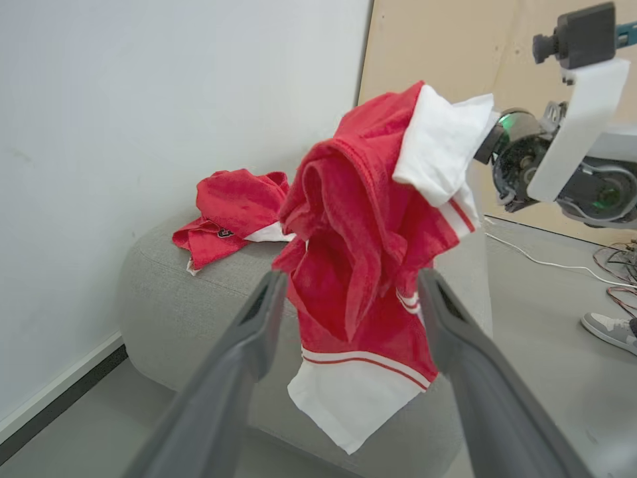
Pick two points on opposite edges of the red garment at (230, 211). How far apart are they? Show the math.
Actual size ≈ 11.6 cm
Opposite edges: (217, 171), (242, 247)
Apparent size = √((242 − 217)² + (247 − 171)²) = 80 px
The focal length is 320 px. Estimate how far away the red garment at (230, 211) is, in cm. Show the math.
Depth = focal length × actual size / apparent size = 320 × 11.6 / 80 = 46.4 cm
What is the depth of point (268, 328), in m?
0.086
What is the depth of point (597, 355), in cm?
90.0
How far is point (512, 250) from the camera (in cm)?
142.3
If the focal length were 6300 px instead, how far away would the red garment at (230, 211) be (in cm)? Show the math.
Depth = focal length × actual size / apparent size = 6300 × 11.6 / 80 = 913.5 cm
